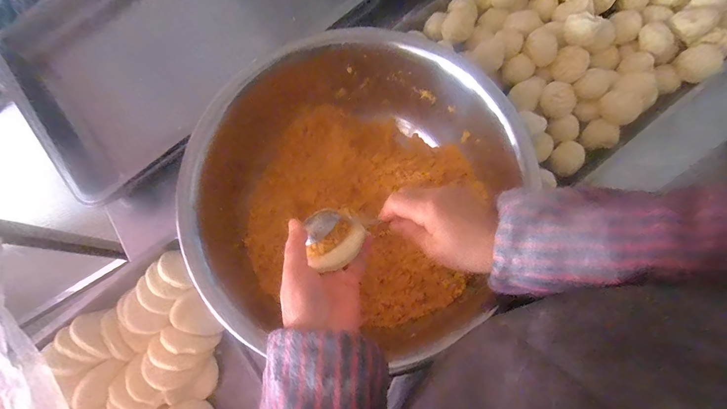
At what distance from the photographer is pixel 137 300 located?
17.89 inches

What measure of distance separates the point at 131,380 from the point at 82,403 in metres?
0.06

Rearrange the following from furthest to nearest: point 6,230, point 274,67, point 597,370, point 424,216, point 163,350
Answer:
point 6,230 > point 274,67 > point 163,350 > point 424,216 > point 597,370

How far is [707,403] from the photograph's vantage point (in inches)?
5.78

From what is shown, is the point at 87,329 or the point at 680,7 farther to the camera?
the point at 680,7

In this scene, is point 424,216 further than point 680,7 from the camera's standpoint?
No

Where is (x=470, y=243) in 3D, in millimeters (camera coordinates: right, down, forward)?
(97, 36, 304)

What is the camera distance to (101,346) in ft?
1.45

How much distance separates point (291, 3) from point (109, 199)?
488 millimetres

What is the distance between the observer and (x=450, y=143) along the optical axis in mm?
511

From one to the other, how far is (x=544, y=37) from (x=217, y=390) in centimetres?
70.3

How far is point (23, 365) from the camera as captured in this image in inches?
16.20

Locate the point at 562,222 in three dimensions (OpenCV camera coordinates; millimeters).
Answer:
(169, 15, 284)

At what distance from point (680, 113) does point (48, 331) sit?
1.01 m

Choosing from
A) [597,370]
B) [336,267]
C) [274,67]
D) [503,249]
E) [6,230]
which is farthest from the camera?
[6,230]

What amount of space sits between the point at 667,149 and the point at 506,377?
56.6 centimetres

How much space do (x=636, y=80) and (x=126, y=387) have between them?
0.82 meters

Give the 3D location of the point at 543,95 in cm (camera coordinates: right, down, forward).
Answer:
(26.4, -16.0, 49.1)

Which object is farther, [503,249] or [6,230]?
[6,230]

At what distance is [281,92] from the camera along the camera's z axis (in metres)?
0.52

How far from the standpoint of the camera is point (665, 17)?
0.52 m

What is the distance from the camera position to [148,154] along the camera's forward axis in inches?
23.28

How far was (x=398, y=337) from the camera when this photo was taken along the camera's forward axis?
42.3 cm
